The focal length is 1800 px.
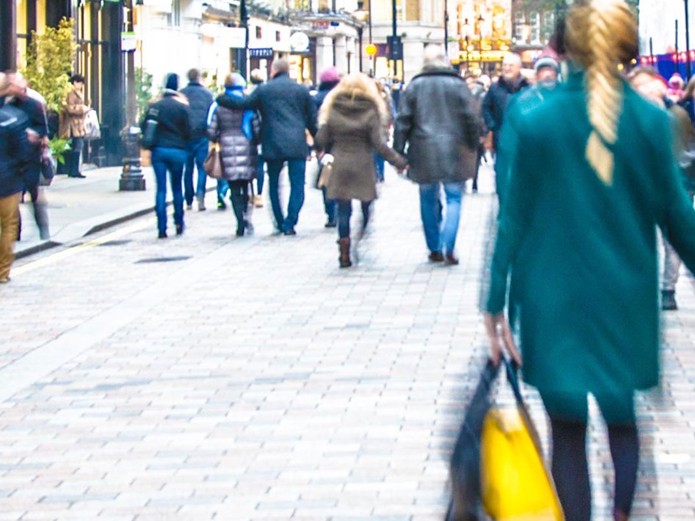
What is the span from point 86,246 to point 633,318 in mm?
15082

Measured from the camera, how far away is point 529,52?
2327 cm

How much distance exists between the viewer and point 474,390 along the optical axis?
5448 millimetres

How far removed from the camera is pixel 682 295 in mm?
13947

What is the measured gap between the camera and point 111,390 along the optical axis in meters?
9.63

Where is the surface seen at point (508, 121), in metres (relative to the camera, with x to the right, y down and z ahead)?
(0.45, -0.39, 5.06)

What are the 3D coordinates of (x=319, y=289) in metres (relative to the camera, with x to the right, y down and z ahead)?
(-0.22, 0.23, 14.43)

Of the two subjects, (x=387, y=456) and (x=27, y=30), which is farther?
(x=27, y=30)

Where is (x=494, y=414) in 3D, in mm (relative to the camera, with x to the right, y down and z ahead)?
(409, 429, 5018)

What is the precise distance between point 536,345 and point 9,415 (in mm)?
4625

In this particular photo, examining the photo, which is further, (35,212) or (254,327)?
(35,212)

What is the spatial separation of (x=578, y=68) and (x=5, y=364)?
6537 mm

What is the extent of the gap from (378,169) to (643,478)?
23.1m

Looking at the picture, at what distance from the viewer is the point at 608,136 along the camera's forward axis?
4840 mm

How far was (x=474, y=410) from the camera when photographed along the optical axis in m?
5.00

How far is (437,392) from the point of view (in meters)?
9.29

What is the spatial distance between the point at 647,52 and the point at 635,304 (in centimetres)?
4150

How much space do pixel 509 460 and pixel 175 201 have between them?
15680mm

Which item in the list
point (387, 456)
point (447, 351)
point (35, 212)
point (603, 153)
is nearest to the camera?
point (603, 153)

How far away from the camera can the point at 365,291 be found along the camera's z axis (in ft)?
46.4

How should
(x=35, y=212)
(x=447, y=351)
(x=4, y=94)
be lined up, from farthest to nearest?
(x=35, y=212) > (x=4, y=94) > (x=447, y=351)

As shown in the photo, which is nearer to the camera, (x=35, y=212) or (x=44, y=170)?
(x=35, y=212)

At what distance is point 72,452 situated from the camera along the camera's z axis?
7917 mm
